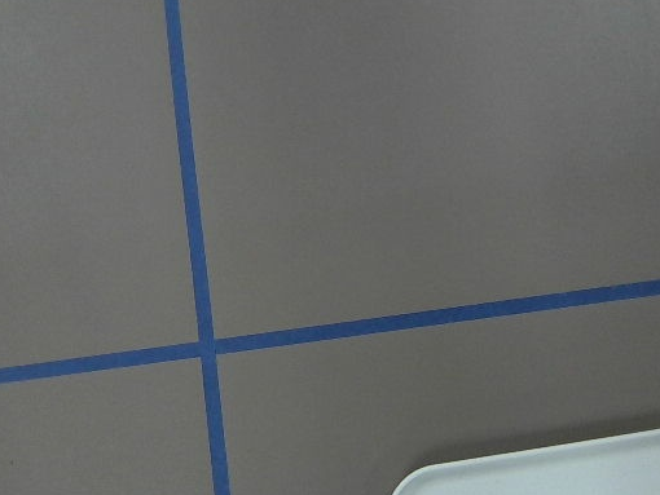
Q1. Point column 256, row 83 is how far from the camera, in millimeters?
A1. approx. 424 millimeters

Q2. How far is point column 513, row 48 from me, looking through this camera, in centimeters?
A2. approx. 41.9 centimeters

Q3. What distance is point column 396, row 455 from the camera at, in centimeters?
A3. approx. 37.8 centimeters

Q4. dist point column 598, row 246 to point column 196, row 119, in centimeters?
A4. approx. 28.4 centimeters

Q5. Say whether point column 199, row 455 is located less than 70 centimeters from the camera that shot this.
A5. yes

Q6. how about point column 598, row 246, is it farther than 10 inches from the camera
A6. yes

